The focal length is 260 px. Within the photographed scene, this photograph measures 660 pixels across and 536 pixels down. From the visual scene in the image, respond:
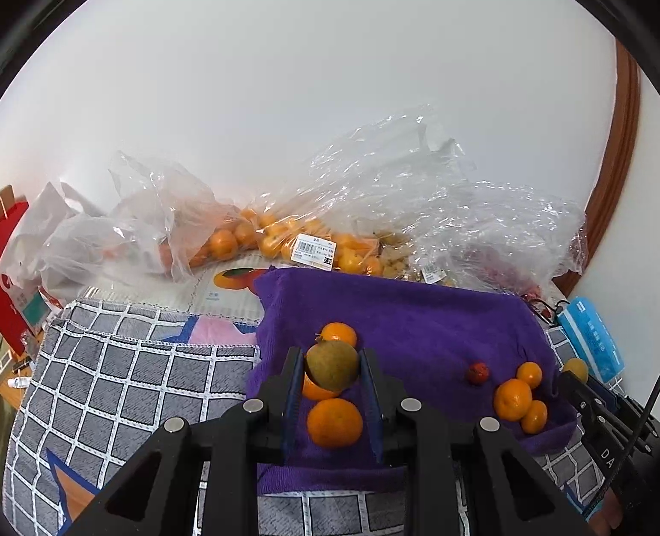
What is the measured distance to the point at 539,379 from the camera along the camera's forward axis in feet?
0.679

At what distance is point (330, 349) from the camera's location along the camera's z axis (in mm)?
109

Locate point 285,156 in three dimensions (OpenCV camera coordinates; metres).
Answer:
(-0.063, -0.160, 0.353)

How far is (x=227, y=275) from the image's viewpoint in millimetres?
304

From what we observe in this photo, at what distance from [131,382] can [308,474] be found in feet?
0.576

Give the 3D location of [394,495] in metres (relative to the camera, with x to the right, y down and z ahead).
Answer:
(0.049, 0.169, 0.138)

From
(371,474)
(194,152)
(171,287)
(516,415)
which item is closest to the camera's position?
(371,474)

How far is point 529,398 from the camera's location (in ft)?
0.579

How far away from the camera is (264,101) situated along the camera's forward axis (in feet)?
1.000

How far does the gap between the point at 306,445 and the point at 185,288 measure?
0.218 metres

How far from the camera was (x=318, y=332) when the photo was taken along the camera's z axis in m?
0.250

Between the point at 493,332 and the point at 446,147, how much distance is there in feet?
0.920

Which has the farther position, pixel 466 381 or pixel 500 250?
pixel 500 250

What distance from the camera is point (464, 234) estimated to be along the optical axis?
0.307 metres

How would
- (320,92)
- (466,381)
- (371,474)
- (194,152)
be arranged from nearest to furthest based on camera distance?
(371,474) → (466,381) → (320,92) → (194,152)

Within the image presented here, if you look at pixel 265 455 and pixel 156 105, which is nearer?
pixel 265 455

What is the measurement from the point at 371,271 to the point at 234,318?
17.3 cm

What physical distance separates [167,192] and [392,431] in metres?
0.259

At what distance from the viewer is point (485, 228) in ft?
0.968

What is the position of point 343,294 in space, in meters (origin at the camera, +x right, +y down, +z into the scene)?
(0.015, 0.028, 0.281)

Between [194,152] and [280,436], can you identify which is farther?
[194,152]

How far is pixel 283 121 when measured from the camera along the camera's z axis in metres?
0.325

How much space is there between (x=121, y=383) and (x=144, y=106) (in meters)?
0.384
